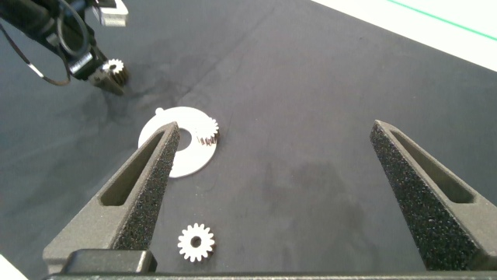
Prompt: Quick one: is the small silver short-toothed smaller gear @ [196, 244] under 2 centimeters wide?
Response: Nope.

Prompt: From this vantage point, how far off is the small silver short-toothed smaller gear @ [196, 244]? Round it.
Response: That's 37 centimeters.

